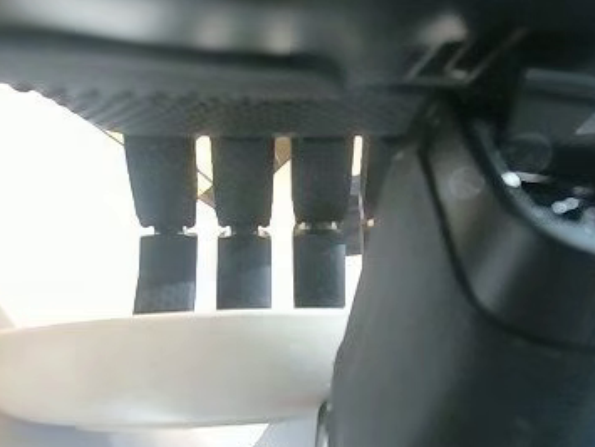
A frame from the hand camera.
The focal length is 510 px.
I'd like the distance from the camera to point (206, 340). Around 11.3 cm
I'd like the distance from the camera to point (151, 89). Around 6.5 cm
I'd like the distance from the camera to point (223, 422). Around 11.4 cm
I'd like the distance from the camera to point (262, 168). Around 12.7 cm
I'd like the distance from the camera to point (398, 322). Around 6.0 cm
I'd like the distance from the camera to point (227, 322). Around 11.3 cm
